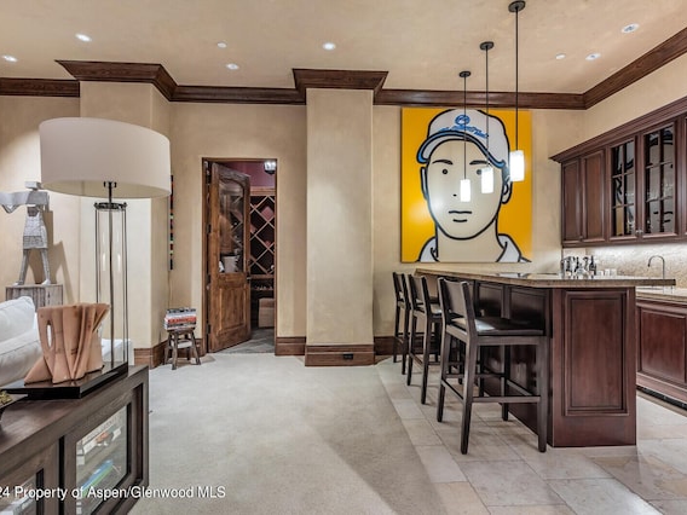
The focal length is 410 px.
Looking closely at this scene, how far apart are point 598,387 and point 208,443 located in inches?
93.6

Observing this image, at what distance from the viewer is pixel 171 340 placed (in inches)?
174

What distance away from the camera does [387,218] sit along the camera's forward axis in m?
4.96

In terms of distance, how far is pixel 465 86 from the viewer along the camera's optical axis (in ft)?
15.7

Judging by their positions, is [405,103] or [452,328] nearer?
[452,328]

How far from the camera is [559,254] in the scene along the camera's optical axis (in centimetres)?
508

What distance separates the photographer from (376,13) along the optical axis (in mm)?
3396

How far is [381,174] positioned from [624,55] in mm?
2752

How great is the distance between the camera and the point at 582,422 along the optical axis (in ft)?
7.78

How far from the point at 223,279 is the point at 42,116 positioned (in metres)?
2.73

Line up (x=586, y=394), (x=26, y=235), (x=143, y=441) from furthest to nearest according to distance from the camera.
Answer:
1. (x=26, y=235)
2. (x=586, y=394)
3. (x=143, y=441)

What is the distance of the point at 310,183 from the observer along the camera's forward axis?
445cm

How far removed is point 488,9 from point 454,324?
261 centimetres

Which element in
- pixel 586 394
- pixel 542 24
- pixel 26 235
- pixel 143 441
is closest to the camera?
pixel 143 441

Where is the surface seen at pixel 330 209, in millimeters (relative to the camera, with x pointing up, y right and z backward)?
(525, -138, -4458)

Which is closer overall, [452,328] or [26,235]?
[452,328]

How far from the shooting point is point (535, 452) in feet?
7.64

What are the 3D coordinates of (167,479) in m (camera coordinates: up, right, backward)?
(-1.15, -0.91, -2.12)

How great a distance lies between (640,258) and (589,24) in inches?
92.3

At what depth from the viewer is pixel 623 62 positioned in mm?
4188

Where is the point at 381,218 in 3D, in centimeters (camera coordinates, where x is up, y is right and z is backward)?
(48, 47, -496)

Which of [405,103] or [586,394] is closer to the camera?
[586,394]

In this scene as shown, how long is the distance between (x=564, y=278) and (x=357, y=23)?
274 centimetres
